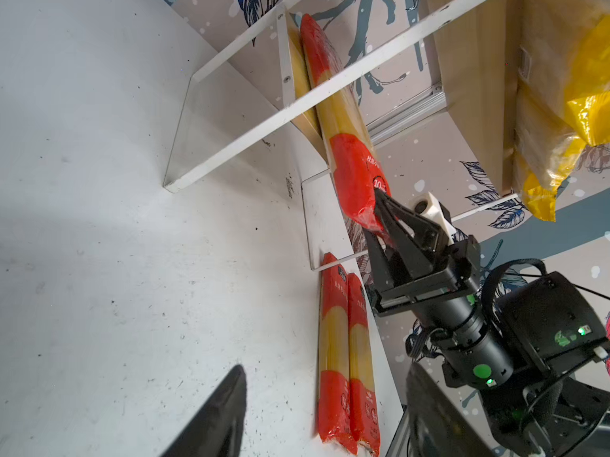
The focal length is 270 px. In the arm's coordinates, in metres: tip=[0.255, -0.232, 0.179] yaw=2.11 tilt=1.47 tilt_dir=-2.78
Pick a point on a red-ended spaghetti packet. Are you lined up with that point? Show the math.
Red-ended spaghetti packet: pixel (333, 426)
Going straight down, the gripper lands at: (63, 455)
Gap right in the picture ≈ 0.261 m
Gap up in the picture ≈ 0.071 m
Picture right, in the arm's axes = (cos(yaw), sin(yaw)) = (cos(2.11), sin(2.11)) = (-0.513, 0.858)
Picture up, in the arm's axes = (-sin(yaw), cos(yaw)) = (-0.858, -0.513)
Move = gap right × picture right + gap up × picture up = 0.261 × (-0.513, 0.858) + 0.071 × (-0.858, -0.513) = (-0.195, 0.188) m
Target = tip + move = (0.255, -0.232) + (-0.195, 0.188) = (0.060, -0.044) m
Length of the move = √((-0.195)² + 0.188²) = 0.271 m
Lined up (within 0.02 m)? 0.271 ≥ 0.02, so no
